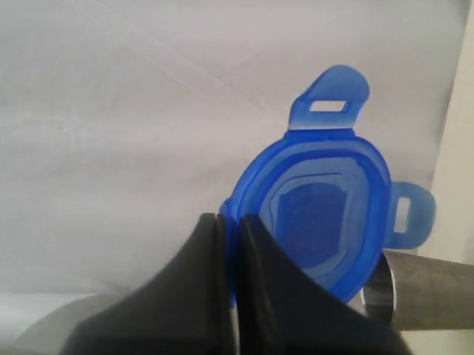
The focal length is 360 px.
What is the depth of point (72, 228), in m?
0.533
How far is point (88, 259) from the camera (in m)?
0.539
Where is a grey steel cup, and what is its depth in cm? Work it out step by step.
Position in the image: (421, 290)
Opposite edges: (418, 256), (418, 330)
Span in the image = 330 - 256 = 74 px
True span ≈ 6.9 cm
Depth = focal length × true span / span in the image = 360 × 6.9 / 74 = 33.6 cm
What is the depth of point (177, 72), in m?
0.488
